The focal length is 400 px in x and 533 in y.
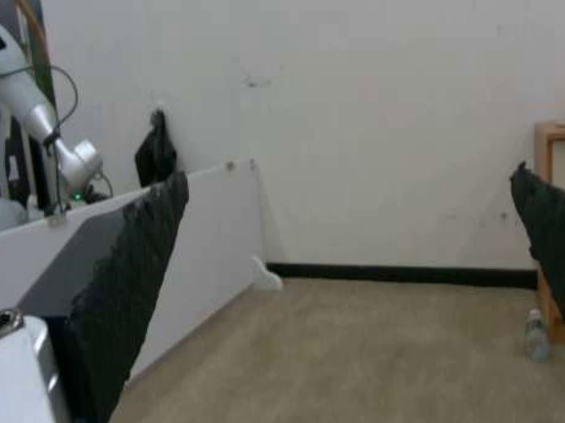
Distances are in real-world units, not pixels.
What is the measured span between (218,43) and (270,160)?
45.5 centimetres

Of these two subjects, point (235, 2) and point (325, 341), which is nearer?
point (325, 341)

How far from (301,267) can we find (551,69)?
3.532 feet

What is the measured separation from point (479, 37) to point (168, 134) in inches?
54.64

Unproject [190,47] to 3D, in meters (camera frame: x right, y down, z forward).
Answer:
(-0.413, -0.563, 1.838)

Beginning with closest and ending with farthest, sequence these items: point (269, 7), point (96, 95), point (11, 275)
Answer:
point (11, 275) < point (269, 7) < point (96, 95)

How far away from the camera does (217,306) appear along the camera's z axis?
151.1cm

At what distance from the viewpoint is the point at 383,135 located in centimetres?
147.5

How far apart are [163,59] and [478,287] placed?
1565mm

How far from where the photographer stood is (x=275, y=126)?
1.690 m

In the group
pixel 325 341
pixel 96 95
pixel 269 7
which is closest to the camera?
pixel 325 341

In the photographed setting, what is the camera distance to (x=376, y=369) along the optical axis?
3.565 feet

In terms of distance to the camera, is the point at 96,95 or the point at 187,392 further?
the point at 96,95

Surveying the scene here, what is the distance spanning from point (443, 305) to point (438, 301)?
2.0cm

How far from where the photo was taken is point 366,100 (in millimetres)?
1489

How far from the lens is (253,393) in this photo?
109.2 cm

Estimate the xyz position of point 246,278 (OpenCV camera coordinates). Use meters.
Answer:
(-0.142, 0.203, 1.664)

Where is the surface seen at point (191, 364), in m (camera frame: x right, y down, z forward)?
(-0.274, 0.352, 1.270)

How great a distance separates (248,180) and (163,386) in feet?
2.364

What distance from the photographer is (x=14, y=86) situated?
1.179 meters

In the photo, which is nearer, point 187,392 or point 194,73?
point 187,392

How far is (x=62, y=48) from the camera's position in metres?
2.220

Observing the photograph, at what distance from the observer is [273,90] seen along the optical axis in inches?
65.74
